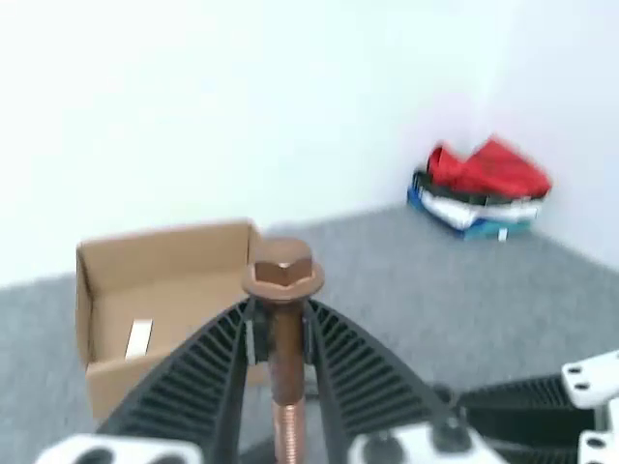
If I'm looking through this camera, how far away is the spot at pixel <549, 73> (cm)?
68.1
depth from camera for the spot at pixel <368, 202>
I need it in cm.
74.8
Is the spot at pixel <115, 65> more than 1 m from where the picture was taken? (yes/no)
no
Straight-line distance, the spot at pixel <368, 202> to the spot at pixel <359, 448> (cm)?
69.0
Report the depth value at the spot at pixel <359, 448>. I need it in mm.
70
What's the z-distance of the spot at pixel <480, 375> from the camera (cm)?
44.1
